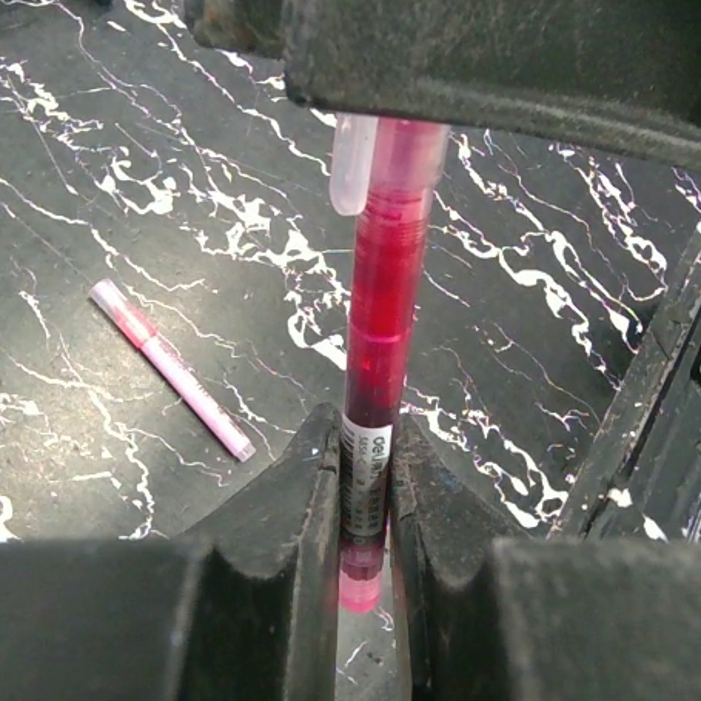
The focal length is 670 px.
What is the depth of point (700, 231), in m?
0.58
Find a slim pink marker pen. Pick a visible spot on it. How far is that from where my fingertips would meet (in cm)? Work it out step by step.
Where the fingertips would meet: at (365, 418), depth ≈ 14.9 cm
Slim pink marker pen: at (122, 313), depth ≈ 34.6 cm
Forward = object depth - fingertip depth = 34.6 - 14.9 = 19.7 cm
Right of the fingertips ≈ -13.0 cm
Down from the fingertips ≈ -3.1 cm
Total distance = sqrt(forward^2 + right^2 + down^2) = sqrt(19.7^2 + (-13.0)^2 + (-3.1)^2) = 23.8 cm
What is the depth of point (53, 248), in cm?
34.9
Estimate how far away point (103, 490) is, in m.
0.33
